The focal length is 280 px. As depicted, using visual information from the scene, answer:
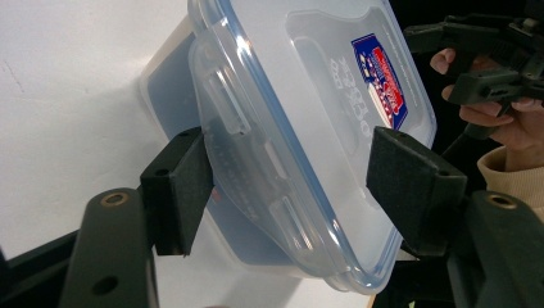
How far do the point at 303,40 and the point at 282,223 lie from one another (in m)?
0.06

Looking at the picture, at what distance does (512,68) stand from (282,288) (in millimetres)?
252

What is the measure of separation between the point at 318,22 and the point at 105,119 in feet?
0.31

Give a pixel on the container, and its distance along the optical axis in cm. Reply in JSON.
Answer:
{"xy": [308, 96], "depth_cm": 9.1}

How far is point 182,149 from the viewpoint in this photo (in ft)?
0.26

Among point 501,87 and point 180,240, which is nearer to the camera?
point 180,240

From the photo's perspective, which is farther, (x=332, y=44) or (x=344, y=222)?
(x=332, y=44)

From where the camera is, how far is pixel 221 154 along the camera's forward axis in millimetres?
87

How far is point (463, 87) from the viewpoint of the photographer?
206mm

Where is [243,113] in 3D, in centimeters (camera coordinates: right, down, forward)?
(-0.8, -1.1, 7.4)

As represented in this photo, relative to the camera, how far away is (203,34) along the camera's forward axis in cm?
7.2

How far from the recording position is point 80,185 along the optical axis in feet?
0.33

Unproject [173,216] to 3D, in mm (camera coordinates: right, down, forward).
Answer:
(-24, 15, 68)

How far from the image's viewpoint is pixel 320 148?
0.290 feet

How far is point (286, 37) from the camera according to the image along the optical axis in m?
0.09

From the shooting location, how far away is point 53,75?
4.09 inches

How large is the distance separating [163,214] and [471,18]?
1.082 feet

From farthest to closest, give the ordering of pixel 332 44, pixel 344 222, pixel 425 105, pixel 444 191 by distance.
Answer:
pixel 425 105
pixel 332 44
pixel 344 222
pixel 444 191
